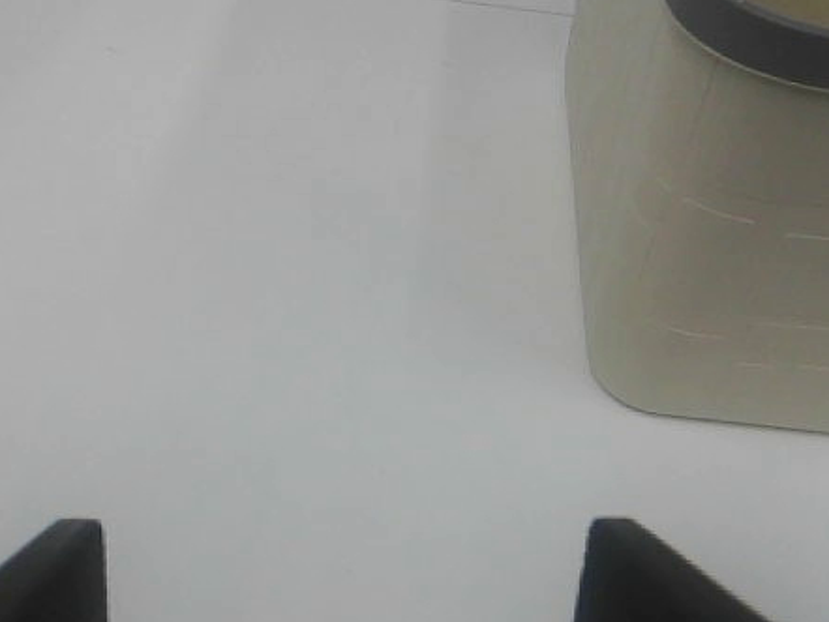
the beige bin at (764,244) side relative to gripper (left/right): right
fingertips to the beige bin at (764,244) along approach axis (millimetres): 237
